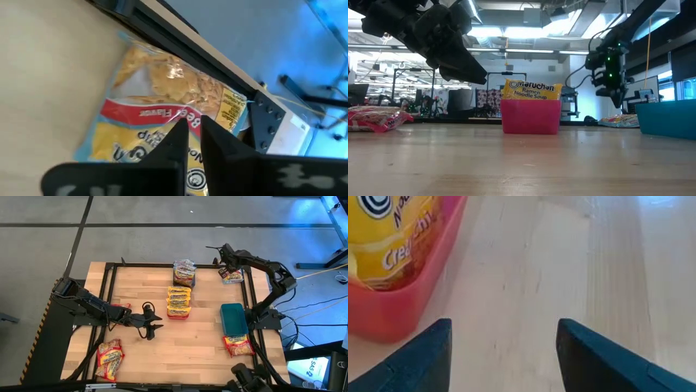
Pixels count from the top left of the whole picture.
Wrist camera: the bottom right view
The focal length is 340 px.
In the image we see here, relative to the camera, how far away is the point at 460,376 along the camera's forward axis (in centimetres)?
20.1

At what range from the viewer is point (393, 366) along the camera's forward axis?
0.070 meters

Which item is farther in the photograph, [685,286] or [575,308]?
[685,286]

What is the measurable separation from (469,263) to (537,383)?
98 millimetres

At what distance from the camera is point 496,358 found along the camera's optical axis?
214 mm

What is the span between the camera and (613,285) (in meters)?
0.273

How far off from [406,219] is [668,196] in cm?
28.7

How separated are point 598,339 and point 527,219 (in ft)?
0.706

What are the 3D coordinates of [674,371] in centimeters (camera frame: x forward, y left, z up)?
(24.1, -9.8, -5.0)

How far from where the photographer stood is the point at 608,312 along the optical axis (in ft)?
0.840

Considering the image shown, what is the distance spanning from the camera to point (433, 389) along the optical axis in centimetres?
7.8

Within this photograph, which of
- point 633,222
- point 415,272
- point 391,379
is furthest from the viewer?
point 633,222

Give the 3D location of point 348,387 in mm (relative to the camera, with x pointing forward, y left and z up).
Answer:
(60, 32, -17)

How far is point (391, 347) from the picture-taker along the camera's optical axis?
0.200 metres

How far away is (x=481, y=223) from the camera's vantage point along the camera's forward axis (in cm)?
27.8

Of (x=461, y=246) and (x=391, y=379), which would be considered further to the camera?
(x=461, y=246)

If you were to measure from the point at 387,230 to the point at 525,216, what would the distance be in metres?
0.172
